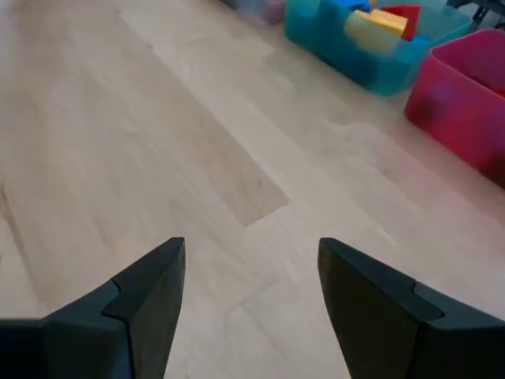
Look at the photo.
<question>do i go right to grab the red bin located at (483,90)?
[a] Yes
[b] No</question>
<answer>a</answer>
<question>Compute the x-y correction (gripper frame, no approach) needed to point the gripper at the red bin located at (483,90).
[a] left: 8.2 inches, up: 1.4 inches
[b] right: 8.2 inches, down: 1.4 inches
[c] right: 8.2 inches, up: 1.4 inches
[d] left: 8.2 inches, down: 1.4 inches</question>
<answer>c</answer>
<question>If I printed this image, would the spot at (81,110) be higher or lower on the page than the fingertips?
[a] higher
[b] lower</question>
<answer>a</answer>
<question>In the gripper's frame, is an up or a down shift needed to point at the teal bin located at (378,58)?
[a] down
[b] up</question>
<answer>b</answer>
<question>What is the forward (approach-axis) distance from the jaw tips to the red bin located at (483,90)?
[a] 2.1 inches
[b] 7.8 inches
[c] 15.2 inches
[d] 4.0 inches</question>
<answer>b</answer>
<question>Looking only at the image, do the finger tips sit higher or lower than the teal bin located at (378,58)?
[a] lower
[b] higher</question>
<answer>a</answer>
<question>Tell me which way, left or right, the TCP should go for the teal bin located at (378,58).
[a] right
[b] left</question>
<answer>a</answer>
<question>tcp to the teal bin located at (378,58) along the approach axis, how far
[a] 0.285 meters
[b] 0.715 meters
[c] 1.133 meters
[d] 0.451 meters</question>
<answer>a</answer>
